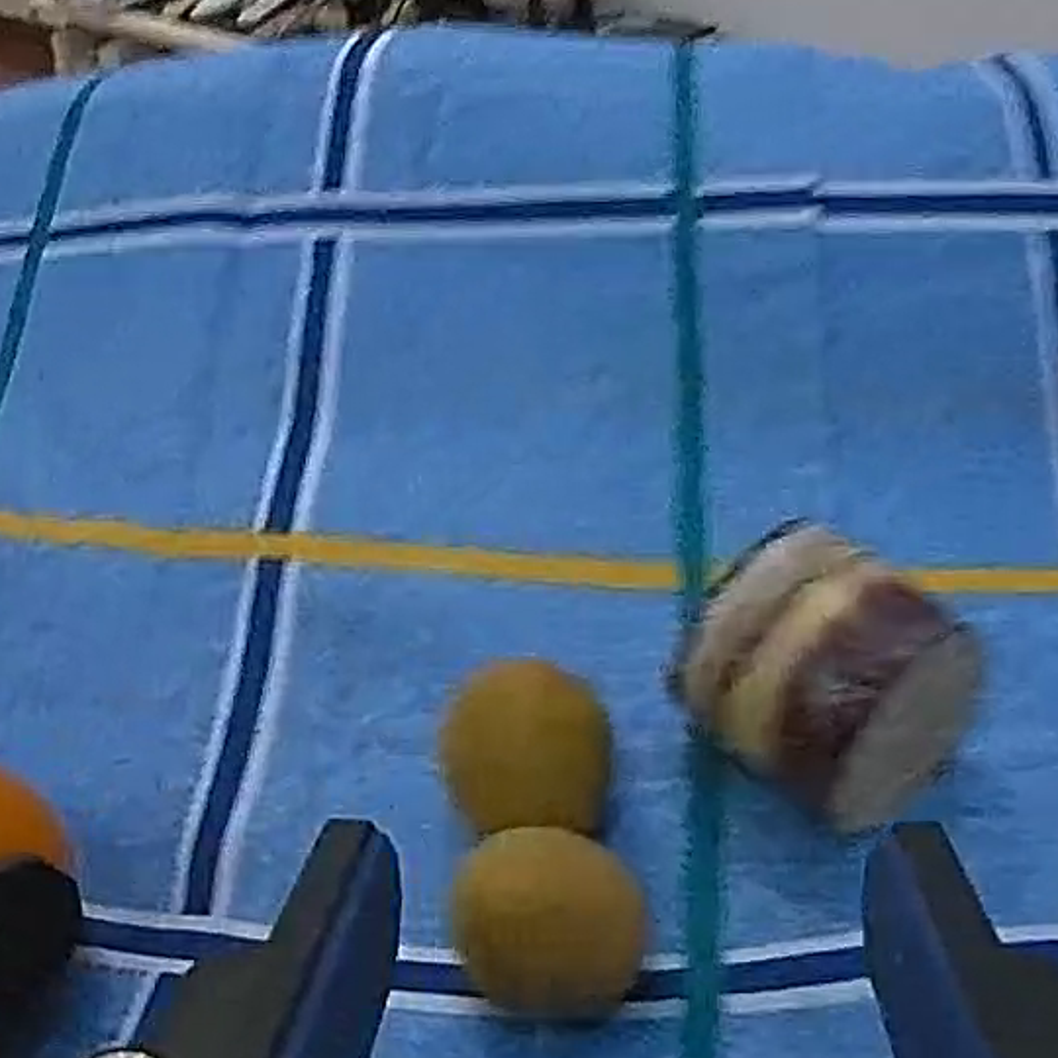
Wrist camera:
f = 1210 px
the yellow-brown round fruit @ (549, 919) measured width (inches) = 1.0
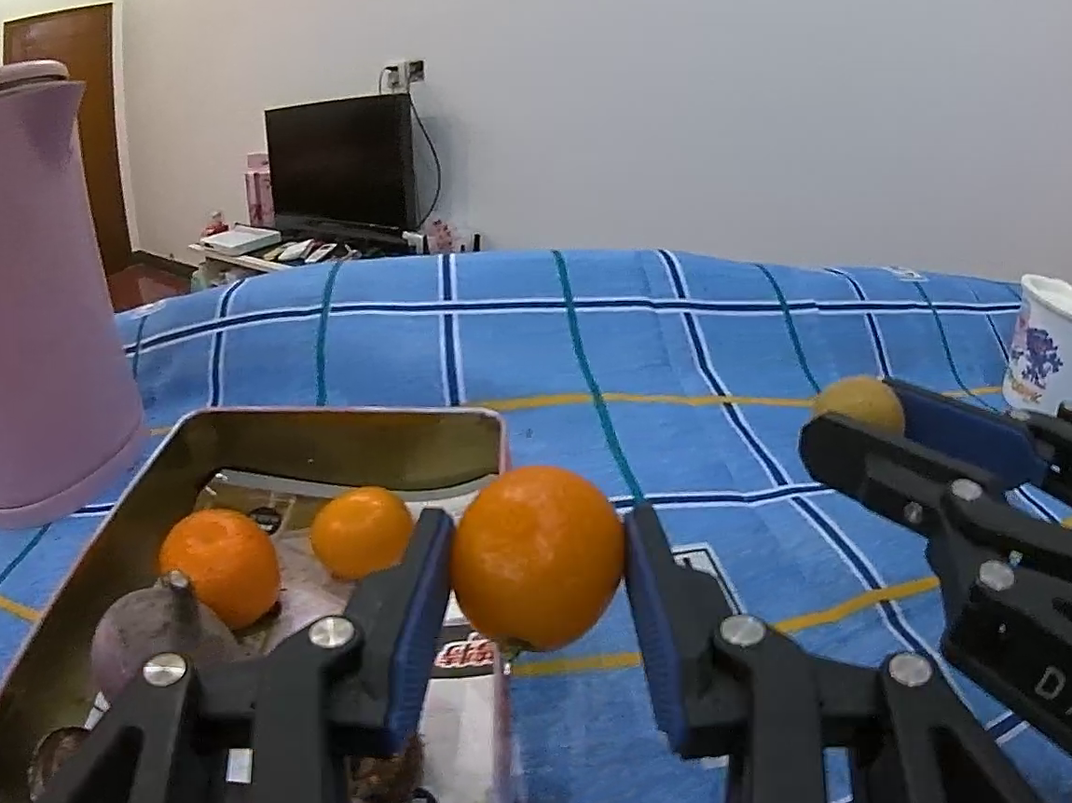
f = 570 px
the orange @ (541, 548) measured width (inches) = 1.3
